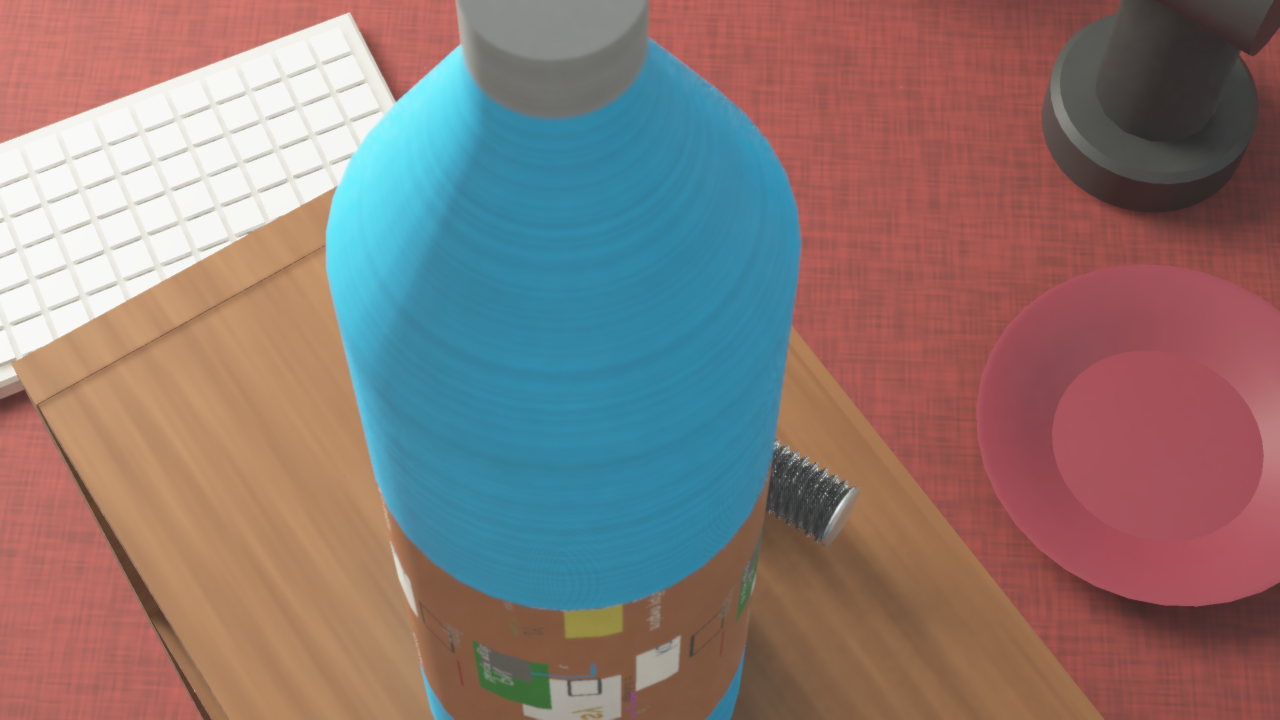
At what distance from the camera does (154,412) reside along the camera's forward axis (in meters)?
0.654

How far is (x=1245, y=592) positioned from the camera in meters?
0.998

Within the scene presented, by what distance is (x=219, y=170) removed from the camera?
1.102 meters

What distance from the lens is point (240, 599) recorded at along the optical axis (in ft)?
2.058

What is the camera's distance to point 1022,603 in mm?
1017

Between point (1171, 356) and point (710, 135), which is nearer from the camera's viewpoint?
point (710, 135)

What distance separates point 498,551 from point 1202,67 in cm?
68.5

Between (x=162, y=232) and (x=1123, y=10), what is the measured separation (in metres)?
0.471

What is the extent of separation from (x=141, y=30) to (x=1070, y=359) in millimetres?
504

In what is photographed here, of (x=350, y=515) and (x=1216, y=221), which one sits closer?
(x=350, y=515)

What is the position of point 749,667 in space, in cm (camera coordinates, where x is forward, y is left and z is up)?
(61.9, -3.0, -8.5)

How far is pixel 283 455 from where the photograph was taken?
648mm

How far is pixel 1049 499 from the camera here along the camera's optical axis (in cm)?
103.0

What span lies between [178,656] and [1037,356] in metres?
0.452

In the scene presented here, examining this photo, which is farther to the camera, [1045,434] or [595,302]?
[1045,434]

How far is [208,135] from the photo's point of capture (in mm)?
1109

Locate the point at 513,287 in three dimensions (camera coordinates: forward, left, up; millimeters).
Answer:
(374, 21, 12)

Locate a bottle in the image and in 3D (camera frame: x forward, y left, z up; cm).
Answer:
(569, 363), at (38.2, 1.2, -0.1)
